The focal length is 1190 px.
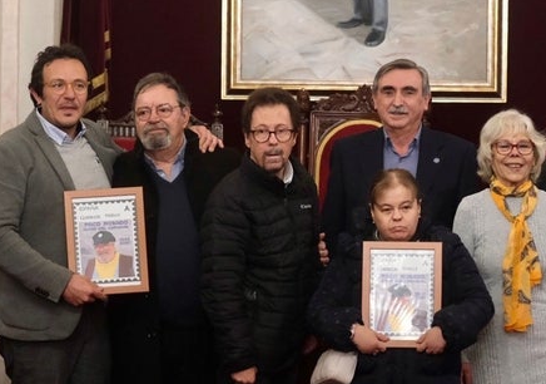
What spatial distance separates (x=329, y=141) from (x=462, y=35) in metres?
1.18

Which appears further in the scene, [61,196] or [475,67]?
[475,67]

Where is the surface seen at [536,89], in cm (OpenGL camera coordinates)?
(151, 59, -679)

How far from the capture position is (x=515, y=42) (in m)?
6.82

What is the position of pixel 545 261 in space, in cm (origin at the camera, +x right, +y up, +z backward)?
(84, -21, -363)

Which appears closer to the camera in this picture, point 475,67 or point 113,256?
point 113,256

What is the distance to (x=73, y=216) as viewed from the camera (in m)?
3.67

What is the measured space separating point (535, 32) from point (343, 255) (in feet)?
11.8

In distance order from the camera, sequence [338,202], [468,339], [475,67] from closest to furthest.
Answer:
[468,339] → [338,202] → [475,67]

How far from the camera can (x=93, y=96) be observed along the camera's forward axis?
650 centimetres

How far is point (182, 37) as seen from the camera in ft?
22.9

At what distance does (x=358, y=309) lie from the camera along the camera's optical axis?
11.7 ft

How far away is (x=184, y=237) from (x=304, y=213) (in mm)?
398

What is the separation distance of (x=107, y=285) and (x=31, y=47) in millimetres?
3183

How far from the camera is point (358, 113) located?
20.6 ft

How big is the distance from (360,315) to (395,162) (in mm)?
750

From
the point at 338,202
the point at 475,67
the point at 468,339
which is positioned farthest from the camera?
the point at 475,67

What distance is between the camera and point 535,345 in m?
3.63

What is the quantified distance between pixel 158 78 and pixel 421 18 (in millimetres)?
3262

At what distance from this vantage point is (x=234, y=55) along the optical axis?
6894 millimetres

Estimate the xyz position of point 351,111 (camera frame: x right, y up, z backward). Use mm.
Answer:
(414, 427, -6293)

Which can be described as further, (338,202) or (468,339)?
(338,202)

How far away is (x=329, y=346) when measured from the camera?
3.59 m
